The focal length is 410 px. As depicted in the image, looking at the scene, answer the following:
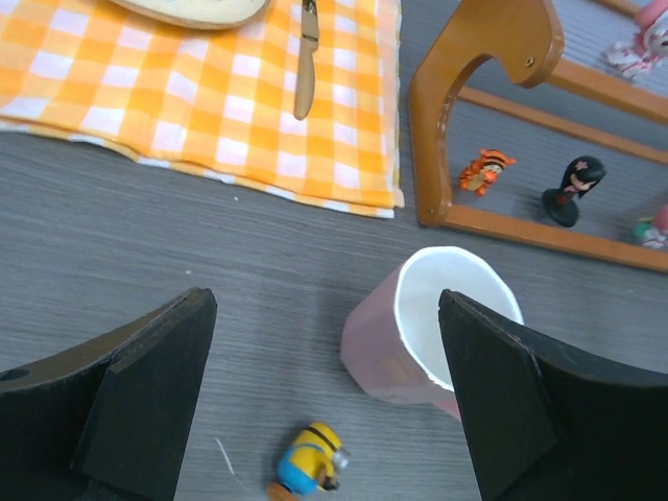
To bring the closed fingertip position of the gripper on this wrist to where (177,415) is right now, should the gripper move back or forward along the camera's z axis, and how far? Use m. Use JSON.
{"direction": "back", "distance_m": 0.035}

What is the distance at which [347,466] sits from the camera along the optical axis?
27.4 cm

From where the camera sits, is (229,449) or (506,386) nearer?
(506,386)

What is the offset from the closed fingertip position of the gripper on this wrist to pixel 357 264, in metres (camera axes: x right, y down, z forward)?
(0.022, -0.008, 0.191)

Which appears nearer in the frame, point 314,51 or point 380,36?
point 314,51

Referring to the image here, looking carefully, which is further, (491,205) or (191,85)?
(491,205)

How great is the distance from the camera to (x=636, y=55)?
294 millimetres

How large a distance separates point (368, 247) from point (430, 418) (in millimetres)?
143

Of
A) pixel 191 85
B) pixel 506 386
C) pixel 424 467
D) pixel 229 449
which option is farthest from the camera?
pixel 191 85

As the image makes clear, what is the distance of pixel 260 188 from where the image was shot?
33.4cm

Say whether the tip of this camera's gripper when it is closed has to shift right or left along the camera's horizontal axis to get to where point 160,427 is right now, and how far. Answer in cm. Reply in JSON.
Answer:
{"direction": "left", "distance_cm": 4.1}

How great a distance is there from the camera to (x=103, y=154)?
0.995 ft

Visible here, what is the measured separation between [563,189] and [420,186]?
15.7cm

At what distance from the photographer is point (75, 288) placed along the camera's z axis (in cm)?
26.2

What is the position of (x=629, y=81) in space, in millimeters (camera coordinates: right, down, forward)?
(225, -130, 308)

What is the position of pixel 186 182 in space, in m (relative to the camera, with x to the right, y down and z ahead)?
(-0.116, -0.055, 0.317)

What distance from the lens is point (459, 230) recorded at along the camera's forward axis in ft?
1.295

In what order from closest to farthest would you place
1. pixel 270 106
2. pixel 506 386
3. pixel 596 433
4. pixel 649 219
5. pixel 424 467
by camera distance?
pixel 596 433
pixel 506 386
pixel 424 467
pixel 270 106
pixel 649 219

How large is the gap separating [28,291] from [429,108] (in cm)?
35.8

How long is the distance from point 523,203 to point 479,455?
1.239ft

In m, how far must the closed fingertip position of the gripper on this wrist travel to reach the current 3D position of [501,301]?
0.134

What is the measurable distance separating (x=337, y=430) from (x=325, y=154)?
225 millimetres

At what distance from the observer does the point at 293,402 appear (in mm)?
279

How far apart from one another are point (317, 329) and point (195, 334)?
0.598 feet

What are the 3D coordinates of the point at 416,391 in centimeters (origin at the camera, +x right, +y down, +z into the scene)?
(4.4, 7.4, 21.8)

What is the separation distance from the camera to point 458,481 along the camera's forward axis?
0.967 ft

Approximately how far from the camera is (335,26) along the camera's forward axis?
17.72 inches
